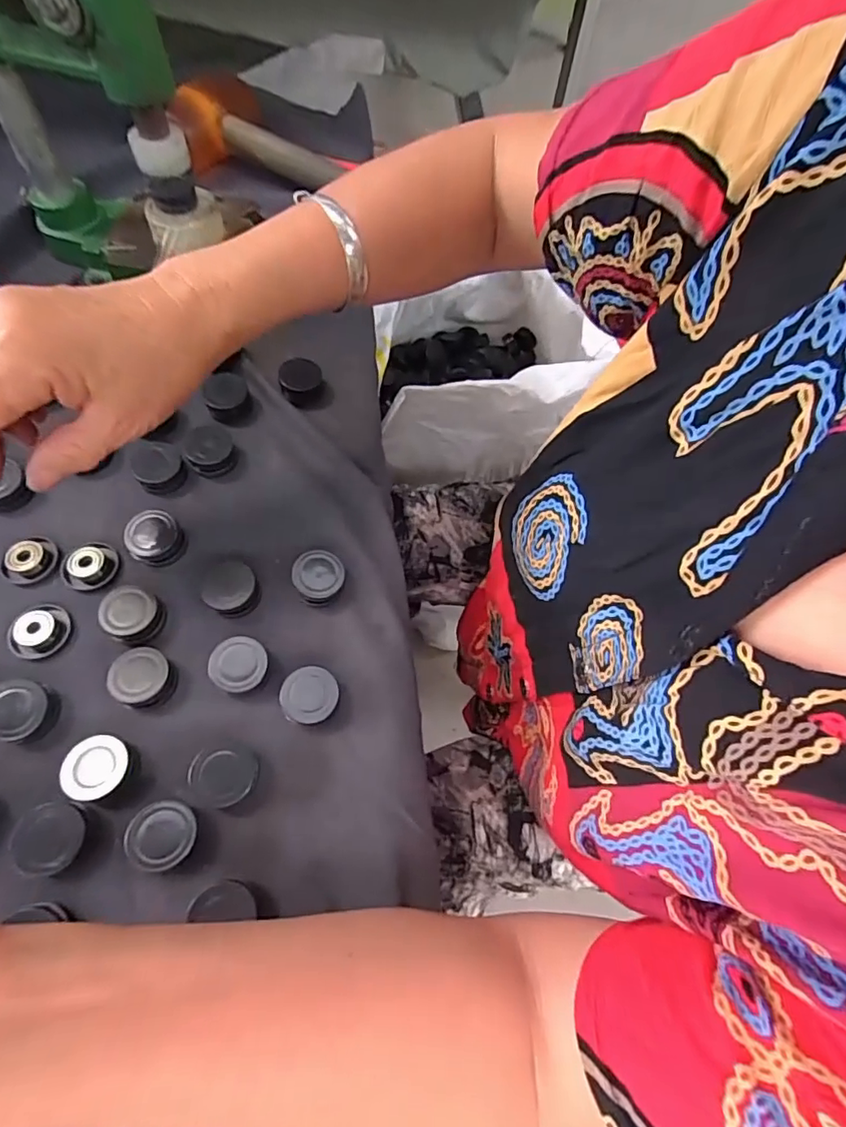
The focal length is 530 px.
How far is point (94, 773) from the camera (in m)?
0.28
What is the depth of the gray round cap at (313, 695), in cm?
31.1
